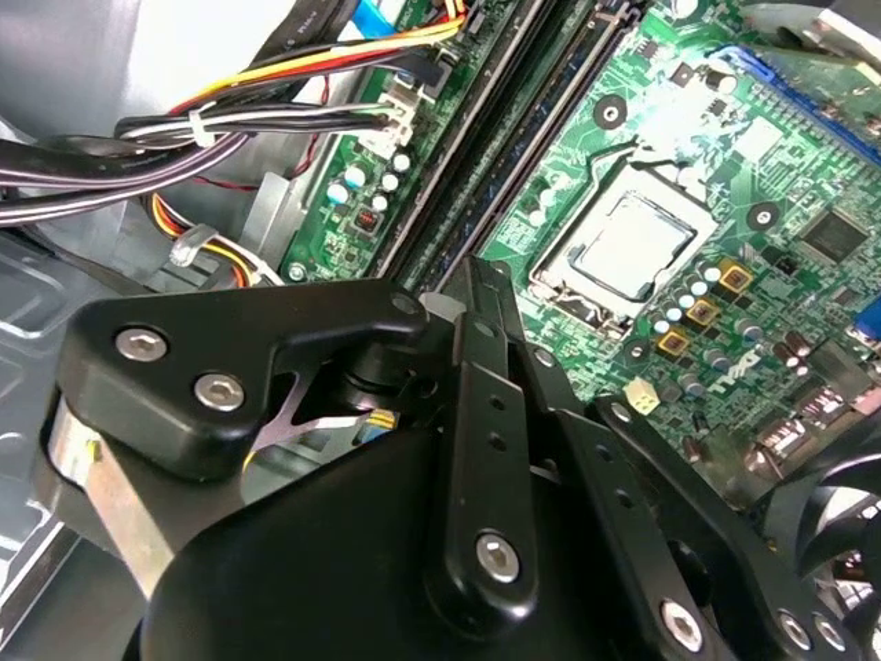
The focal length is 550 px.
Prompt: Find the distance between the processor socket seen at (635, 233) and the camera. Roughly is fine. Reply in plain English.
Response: The distance from the camera to the processor socket seen at (635, 233) is 212 mm.

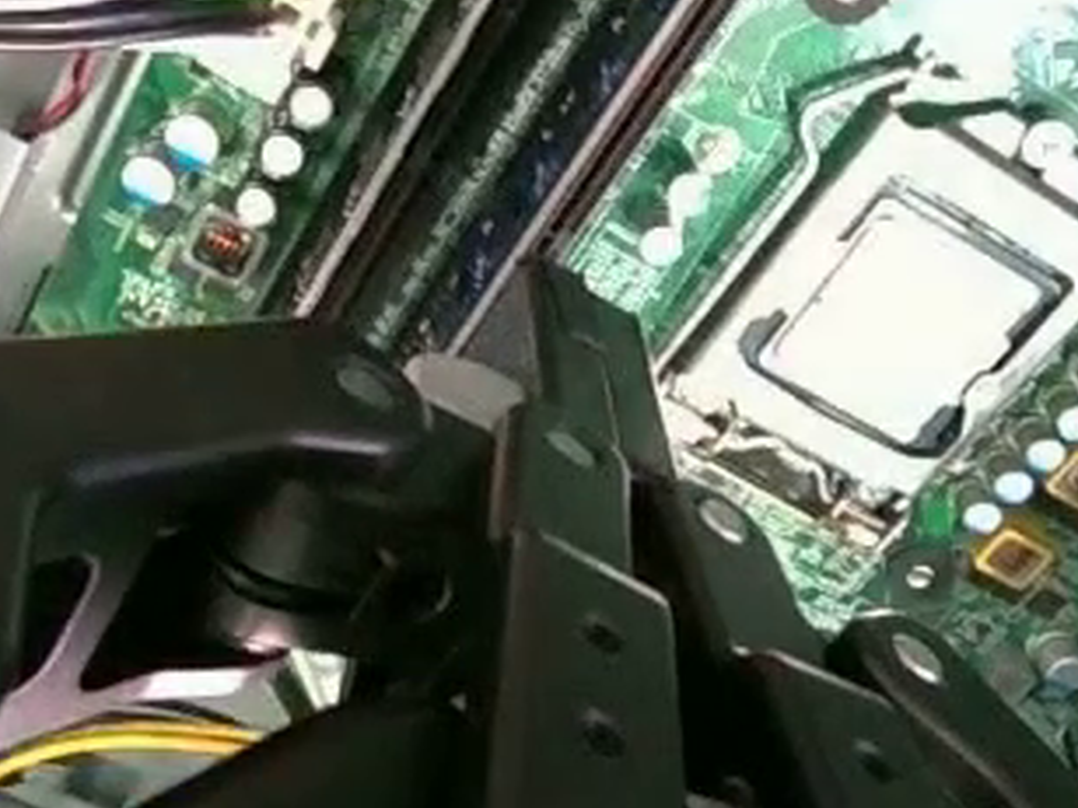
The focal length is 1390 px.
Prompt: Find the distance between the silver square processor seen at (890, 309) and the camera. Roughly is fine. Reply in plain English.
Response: The distance from the camera to the silver square processor seen at (890, 309) is 213 mm.

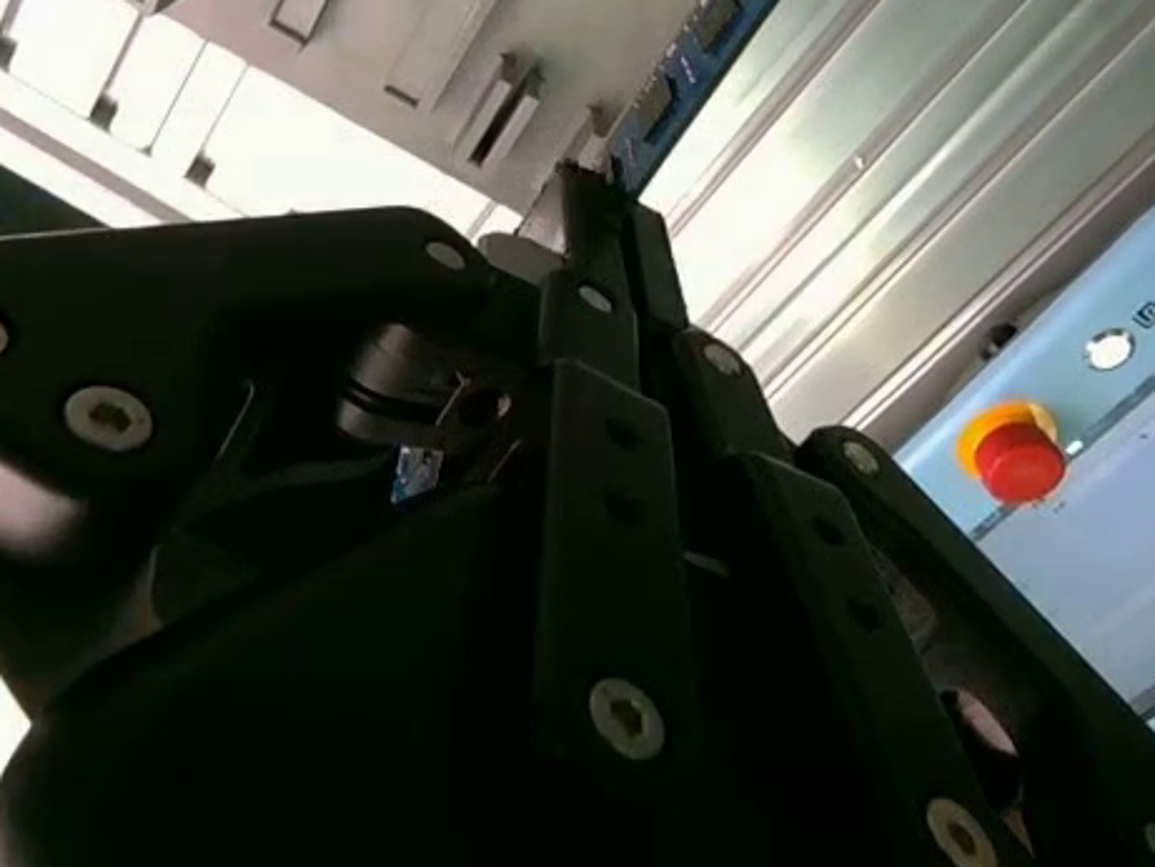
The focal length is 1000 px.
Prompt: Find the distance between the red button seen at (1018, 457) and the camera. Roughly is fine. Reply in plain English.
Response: The distance from the camera to the red button seen at (1018, 457) is 352 mm.

